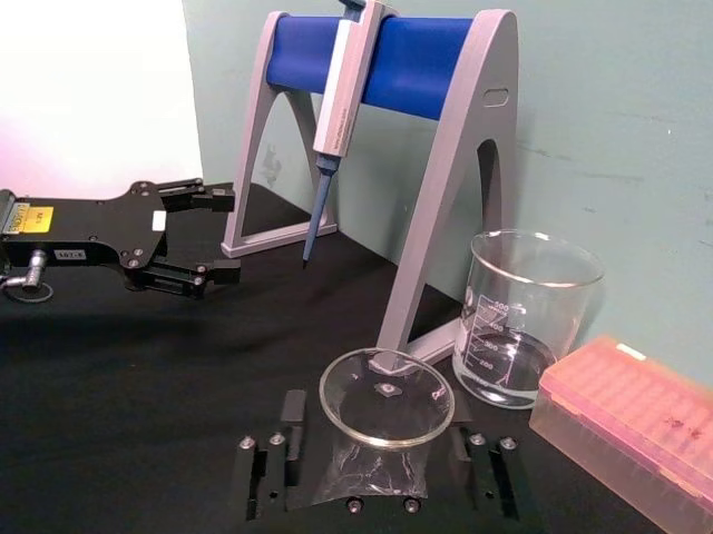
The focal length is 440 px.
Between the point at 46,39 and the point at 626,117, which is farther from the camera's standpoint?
the point at 46,39

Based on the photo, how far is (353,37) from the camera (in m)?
0.334

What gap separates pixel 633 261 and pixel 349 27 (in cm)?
28.0

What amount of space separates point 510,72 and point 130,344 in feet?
1.228

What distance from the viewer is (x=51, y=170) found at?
87.9cm

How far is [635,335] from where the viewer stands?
0.342 m

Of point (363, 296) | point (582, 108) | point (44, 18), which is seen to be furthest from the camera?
point (44, 18)

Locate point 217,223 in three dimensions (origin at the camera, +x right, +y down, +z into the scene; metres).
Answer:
(-0.198, -0.065, 0.638)

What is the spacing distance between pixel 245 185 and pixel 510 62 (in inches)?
12.94

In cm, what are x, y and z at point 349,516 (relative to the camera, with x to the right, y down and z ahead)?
(-0.1, 6.0, 10.5)

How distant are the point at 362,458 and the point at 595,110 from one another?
314mm

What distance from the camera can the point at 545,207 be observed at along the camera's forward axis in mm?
377

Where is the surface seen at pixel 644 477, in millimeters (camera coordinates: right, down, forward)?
(176, 127, 263)

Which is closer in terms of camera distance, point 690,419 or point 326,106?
point 690,419

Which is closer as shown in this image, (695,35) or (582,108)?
(695,35)

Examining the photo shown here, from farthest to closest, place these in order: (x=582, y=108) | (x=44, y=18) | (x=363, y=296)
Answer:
(x=44, y=18) > (x=363, y=296) > (x=582, y=108)

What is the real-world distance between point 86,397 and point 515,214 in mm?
387

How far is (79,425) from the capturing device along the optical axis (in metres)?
0.306

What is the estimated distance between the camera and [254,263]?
0.535 metres

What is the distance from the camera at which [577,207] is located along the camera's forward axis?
1.161ft

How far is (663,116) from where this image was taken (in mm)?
292

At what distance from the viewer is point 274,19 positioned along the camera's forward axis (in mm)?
458

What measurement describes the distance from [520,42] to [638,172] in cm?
14.2
